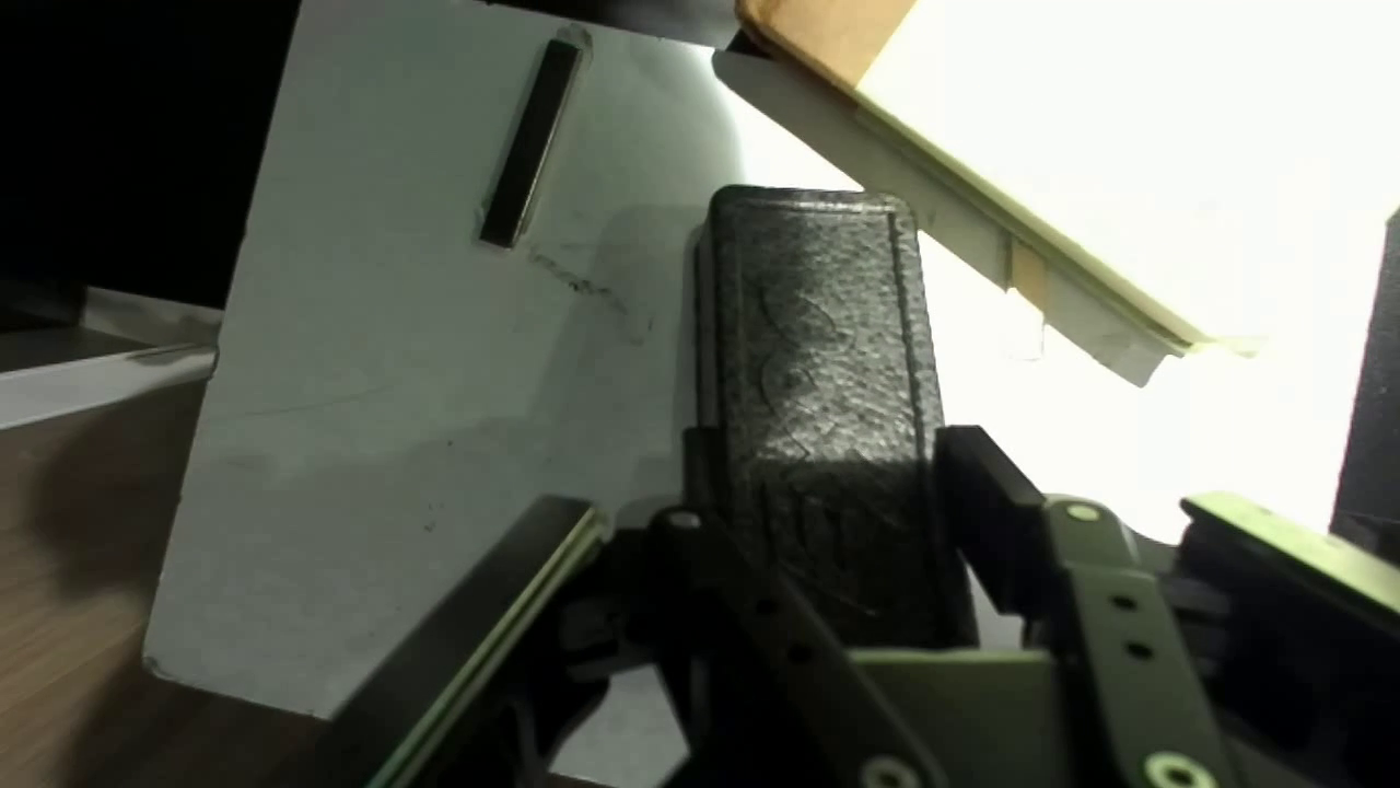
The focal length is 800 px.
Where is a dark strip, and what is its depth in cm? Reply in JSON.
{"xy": [534, 141], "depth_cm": 21.6}
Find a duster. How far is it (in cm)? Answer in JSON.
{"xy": [819, 316], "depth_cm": 18.0}
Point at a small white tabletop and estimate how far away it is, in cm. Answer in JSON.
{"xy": [362, 439], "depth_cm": 22.3}
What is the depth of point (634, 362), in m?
0.22
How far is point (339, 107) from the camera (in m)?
0.22
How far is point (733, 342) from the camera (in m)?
0.17
